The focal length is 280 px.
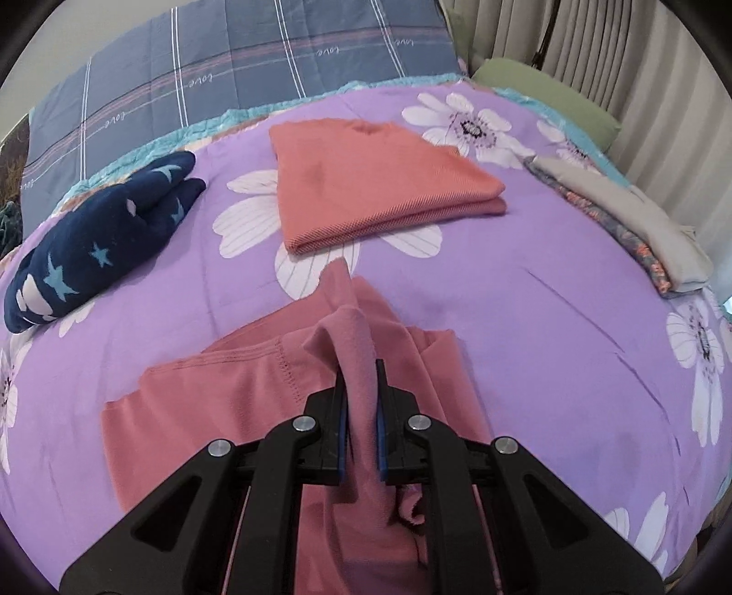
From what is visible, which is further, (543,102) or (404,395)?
(543,102)

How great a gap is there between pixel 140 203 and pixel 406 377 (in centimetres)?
26.2

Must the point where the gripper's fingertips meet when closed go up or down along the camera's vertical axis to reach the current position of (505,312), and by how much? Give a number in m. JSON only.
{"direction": "up", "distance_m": 0.026}

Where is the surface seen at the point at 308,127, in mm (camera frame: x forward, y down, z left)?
(317, -225, 73)

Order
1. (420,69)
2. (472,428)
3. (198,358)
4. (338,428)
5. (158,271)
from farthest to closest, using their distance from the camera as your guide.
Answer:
(420,69) > (158,271) > (198,358) > (472,428) > (338,428)

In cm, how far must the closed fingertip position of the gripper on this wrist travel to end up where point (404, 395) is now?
4.1

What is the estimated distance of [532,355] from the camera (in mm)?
152

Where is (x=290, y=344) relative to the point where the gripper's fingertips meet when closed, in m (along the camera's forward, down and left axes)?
(0.020, -0.009, 0.040)

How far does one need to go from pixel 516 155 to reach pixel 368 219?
36.4 centimetres

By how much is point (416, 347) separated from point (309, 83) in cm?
75.5

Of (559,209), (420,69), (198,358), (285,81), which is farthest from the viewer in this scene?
(420,69)

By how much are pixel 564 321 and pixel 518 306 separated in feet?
0.13

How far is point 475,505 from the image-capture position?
4.4 centimetres

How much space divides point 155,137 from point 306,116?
0.43 meters

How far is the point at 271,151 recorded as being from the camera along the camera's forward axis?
32.7 centimetres

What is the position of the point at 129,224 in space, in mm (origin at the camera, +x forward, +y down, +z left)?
(171, -62, 198)

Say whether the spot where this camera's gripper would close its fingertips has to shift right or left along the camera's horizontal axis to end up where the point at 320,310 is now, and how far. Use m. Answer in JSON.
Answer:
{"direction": "left", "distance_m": 0.025}

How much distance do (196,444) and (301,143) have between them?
303 millimetres

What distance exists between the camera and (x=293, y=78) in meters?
0.56

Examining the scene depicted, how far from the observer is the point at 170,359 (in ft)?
0.49

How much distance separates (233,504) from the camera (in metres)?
0.05

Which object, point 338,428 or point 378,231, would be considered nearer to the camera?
point 338,428

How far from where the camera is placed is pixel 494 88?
22.03 inches

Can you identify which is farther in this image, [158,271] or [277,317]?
[158,271]

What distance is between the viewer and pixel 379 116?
38.6cm

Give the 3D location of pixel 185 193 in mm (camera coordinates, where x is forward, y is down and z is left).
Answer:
(269, -124, 211)

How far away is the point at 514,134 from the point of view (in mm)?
417
